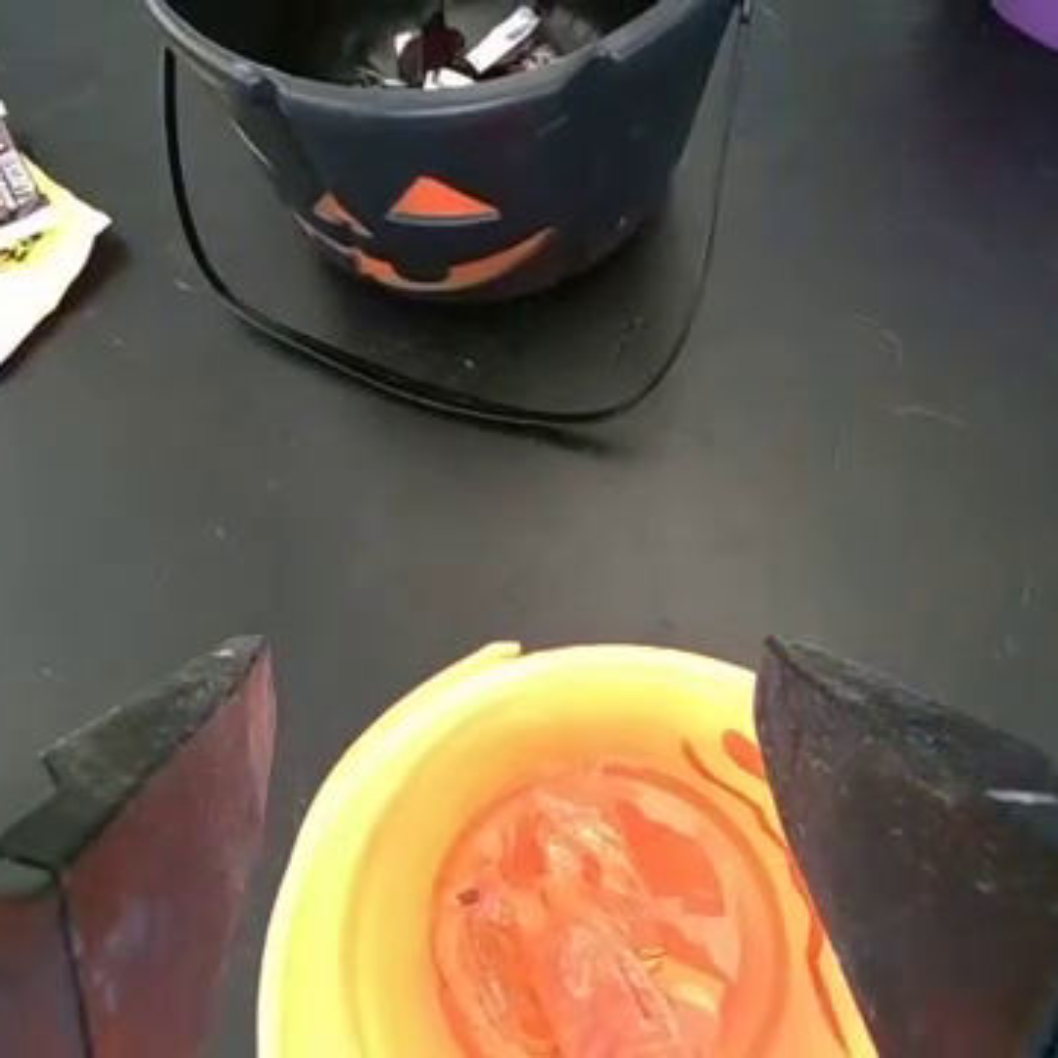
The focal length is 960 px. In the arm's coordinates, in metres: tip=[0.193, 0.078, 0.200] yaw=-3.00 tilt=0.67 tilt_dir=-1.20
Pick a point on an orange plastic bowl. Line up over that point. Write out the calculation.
Orange plastic bowl: pixel (512, 715)
Spot straight below the gripper: (572, 759)
Gap right in the image ~ -0.011 m
Gap up in the image ~ 0.007 m
Image right, in the arm's axes = (cos(yaw), sin(yaw)) = (cos(-3.00), sin(-3.00)) = (-0.990, -0.141)
Image up, in the arm's axes = (-sin(yaw), cos(yaw)) = (0.141, -0.990)
Move = gap right * image right + gap up * image up = -0.011 * (-0.990, -0.141) + 0.007 * (0.141, -0.990) = (0.012, -0.005) m
Goal = tip + move = (0.193, 0.078) + (0.012, -0.005) = (0.205, 0.073) m
Length of the move = sqrt(0.012**2 + (-0.005)**2) = 0.013 m
Lined up before moving (within 0.02 m)? 0.013 < 0.02, so yes
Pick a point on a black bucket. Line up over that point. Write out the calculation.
Black bucket: pixel (474, 189)
Spot straight below the gripper: (572, 759)
Gap right in the image ~ -0.018 m
Gap up in the image ~ 0.144 m
Image right, in the arm's axes = (cos(yaw), sin(yaw)) = (cos(-3.00), sin(-3.00)) = (-0.990, -0.141)
Image up, in the arm's axes = (-sin(yaw), cos(yaw)) = (0.141, -0.990)
Move = gap right * image right + gap up * image up = -0.018 * (-0.990, -0.141) + 0.144 * (0.141, -0.990) = (0.038, -0.140) m
Goal = tip + move = (0.193, 0.078) + (0.038, -0.140) = (0.231, -0.062) m
Length of the move = sqrt(0.038**2 + (-0.140)**2) = 0.145 m
Lined up before moving (within 0.02 m)? 0.145 >= 0.02, so no
